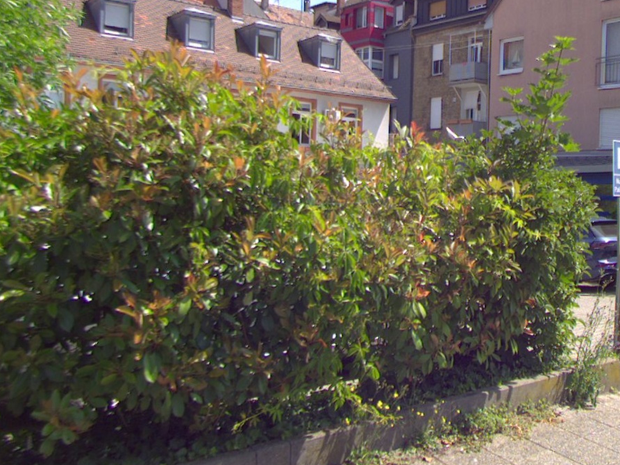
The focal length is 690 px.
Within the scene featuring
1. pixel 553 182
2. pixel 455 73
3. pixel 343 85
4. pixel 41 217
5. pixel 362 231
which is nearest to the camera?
pixel 41 217

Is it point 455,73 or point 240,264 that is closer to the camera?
point 240,264

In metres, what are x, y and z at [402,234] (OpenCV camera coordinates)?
(0.48, 0.01, 3.54)

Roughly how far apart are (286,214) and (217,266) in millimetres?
359

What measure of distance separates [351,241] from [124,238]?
39.4 inches

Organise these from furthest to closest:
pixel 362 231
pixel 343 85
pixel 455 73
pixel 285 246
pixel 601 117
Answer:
pixel 455 73 → pixel 343 85 → pixel 601 117 → pixel 362 231 → pixel 285 246

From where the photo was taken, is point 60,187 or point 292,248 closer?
point 60,187

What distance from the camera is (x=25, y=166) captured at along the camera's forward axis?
2938mm

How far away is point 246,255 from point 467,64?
130ft

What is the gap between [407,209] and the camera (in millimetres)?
3377

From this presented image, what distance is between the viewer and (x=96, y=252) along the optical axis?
2.60 metres

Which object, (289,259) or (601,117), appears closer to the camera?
(289,259)

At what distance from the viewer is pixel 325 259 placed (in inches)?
119

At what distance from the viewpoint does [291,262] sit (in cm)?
298

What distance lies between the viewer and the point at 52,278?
263cm

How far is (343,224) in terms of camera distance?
122 inches

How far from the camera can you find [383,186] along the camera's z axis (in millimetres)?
3858

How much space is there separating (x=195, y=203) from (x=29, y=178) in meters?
0.63

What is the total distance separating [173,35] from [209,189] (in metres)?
0.63

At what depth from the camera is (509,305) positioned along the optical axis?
10.7 m

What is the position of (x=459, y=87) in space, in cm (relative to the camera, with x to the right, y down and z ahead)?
(938, -882, 4218)

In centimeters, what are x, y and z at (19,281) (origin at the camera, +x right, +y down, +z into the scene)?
(-99, 16, 258)

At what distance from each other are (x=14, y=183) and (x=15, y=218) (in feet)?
0.75
